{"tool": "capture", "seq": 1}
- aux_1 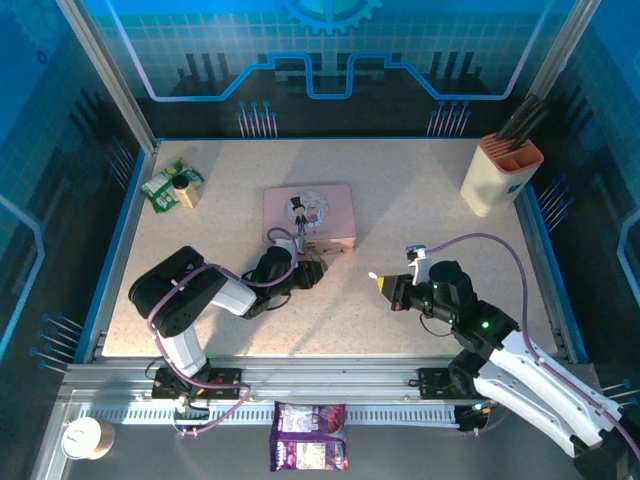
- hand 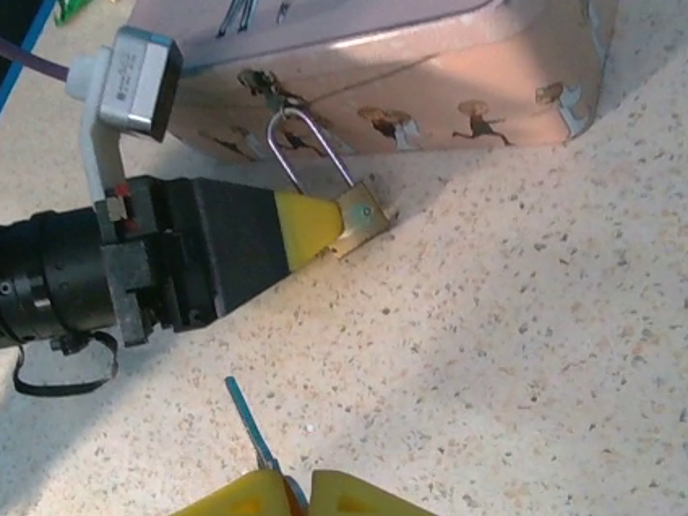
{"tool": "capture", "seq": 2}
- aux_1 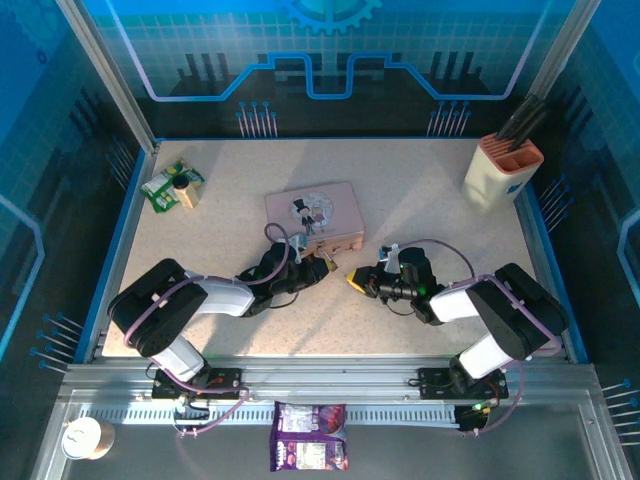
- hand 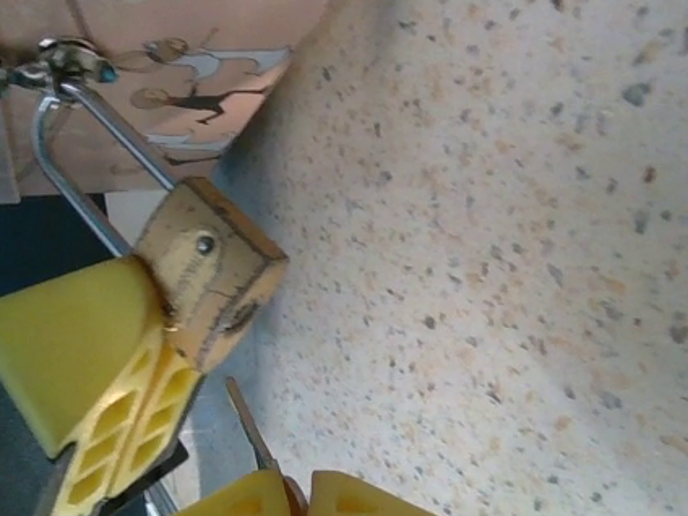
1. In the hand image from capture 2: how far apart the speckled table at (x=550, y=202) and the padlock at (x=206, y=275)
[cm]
around 6.3cm
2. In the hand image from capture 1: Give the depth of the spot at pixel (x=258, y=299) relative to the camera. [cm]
around 33.5cm
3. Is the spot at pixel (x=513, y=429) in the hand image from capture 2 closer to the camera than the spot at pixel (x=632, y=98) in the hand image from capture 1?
yes
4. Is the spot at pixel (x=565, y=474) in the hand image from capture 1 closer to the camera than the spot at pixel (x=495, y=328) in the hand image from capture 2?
no
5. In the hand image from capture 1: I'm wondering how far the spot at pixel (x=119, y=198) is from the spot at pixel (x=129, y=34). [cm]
around 7.4cm
